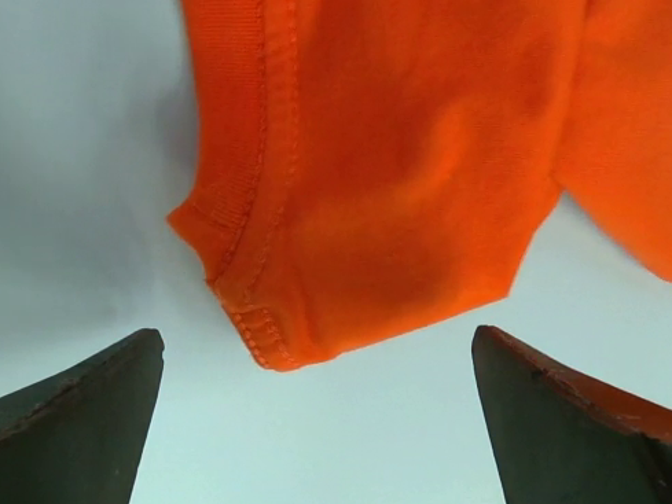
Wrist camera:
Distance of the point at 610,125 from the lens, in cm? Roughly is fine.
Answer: 18 cm
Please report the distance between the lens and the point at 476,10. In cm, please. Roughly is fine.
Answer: 14 cm
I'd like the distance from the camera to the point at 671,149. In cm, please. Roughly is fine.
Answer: 19 cm
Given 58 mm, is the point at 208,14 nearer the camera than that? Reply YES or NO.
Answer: NO
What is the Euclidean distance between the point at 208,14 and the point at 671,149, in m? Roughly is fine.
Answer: 0.16 m
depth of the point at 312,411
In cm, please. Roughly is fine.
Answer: 20 cm
